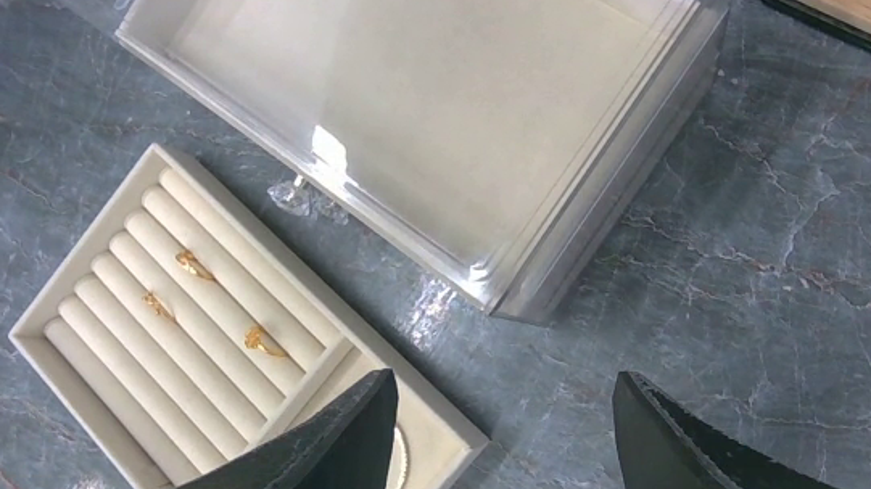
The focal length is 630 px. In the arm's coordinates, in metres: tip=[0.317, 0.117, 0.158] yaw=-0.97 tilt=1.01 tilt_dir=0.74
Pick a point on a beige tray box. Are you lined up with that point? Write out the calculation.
Beige tray box: pixel (134, 336)
Spot straight below the gripper: (576, 382)
Offset right in the picture ~ -0.230 m
Offset up in the picture ~ 0.025 m
Picture right, in the arm's axes = (cos(yaw), sin(yaw)) = (cos(-0.97), sin(-0.97)) = (0.565, -0.825)
Picture up, in the arm's axes = (-sin(yaw), cos(yaw)) = (0.825, 0.565)
Move = offset right * picture right + offset up * picture up = -0.230 * (0.565, -0.825) + 0.025 * (0.825, 0.565) = (-0.109, 0.204) m
New position = tip + move = (0.317, 0.117) + (-0.109, 0.204) = (0.208, 0.321) m
Length of the move = sqrt((-0.109)**2 + 0.204**2) = 0.231 m
Lined up (within 0.02 m)? 0.231 >= 0.02, so no
